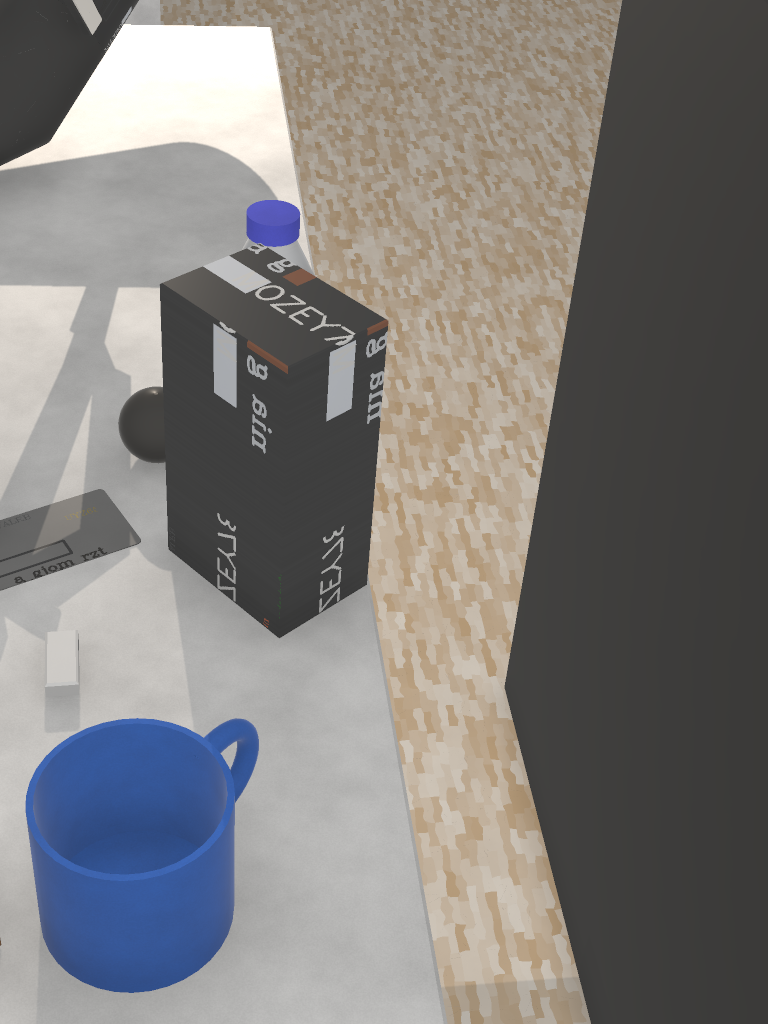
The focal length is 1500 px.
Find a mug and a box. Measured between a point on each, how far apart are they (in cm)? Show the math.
Mug: at (136, 826), depth ≈ 67.6 cm
Box: at (271, 433), depth ≈ 70.7 cm
Offset in the image plane ≈ 18.9 cm
Depth offset = 70.7 - 67.6 = 3.1 cm
Straight-line distance = √(offset in the image plane² + depth offset²) = √(18.9² + 3.1²) = 19.2 cm
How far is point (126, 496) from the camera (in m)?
0.866
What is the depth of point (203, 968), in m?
0.631
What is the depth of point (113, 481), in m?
0.876
